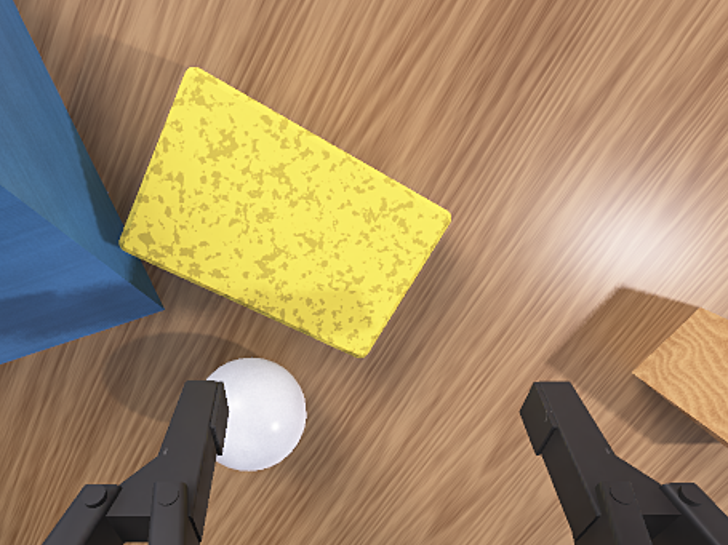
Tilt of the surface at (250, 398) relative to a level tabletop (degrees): 47
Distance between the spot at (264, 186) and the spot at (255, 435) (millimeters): 83
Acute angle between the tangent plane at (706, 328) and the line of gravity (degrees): 0
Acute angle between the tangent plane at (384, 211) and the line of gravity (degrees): 90
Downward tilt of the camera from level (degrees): 71
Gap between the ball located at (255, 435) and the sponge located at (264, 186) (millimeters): 20
